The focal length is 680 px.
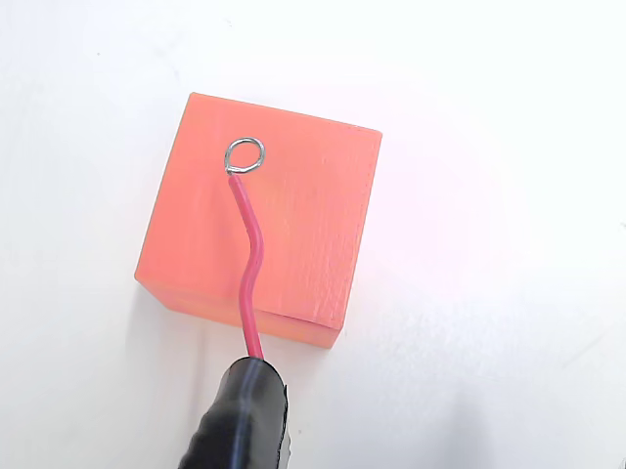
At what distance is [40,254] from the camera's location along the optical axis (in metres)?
0.18

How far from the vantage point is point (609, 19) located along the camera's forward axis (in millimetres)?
226

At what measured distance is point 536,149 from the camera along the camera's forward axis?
20.7cm

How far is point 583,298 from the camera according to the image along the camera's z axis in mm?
195

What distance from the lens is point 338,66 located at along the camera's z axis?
210 millimetres

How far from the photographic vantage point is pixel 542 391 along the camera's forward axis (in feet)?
0.61

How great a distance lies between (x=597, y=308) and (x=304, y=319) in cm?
10.5

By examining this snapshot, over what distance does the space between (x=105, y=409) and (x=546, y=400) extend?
0.419 feet

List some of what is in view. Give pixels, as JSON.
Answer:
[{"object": "orange cube", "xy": [304, 225]}, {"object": "thin red wire", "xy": [252, 265]}]

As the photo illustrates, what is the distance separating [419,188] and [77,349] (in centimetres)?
11.2

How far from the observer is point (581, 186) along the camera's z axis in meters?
0.20

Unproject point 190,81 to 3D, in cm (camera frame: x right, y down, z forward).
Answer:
(-4.5, -4.9, 20.5)

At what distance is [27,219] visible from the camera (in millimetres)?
188

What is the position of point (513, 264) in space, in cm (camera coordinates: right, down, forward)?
(5.4, 0.8, 19.6)

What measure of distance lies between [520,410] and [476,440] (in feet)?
0.05
